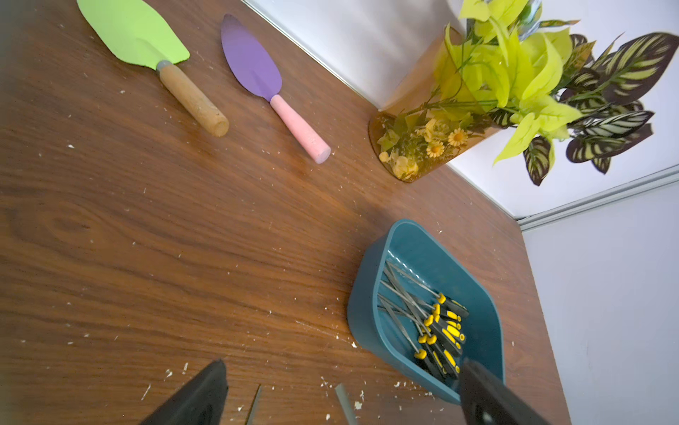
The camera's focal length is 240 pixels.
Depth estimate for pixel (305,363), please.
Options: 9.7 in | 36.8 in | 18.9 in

9.7 in

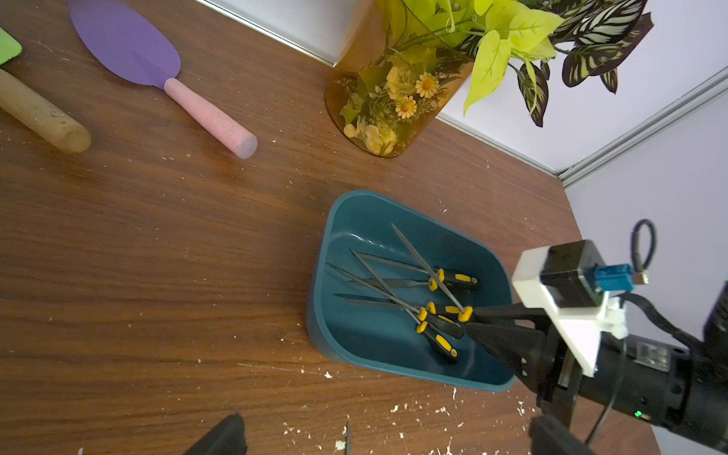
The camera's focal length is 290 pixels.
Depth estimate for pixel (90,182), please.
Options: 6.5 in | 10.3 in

10.3 in

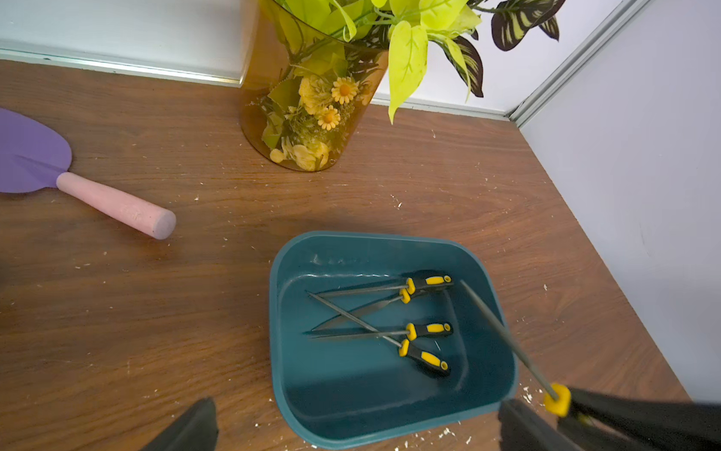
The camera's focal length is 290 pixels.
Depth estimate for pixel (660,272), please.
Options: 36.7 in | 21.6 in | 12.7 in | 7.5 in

21.6 in

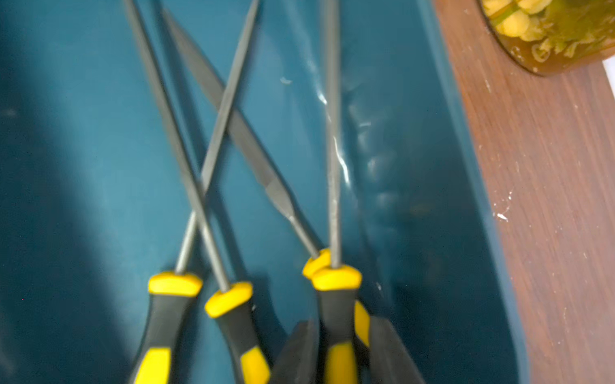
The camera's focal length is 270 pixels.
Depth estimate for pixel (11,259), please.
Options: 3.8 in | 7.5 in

3.8 in

